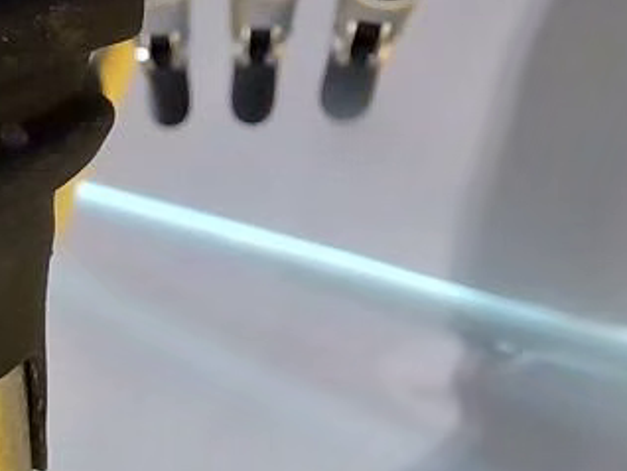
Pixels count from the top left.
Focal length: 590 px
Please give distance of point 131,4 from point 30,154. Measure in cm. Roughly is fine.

Approximately 2 centimetres.

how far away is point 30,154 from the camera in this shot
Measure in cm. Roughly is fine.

6 centimetres.

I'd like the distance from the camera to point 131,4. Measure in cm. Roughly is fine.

Roughly 6 centimetres from the viewpoint.

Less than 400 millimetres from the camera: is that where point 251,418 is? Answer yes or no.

no

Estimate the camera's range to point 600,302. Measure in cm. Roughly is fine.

64 centimetres.

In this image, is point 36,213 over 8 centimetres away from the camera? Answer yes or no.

no

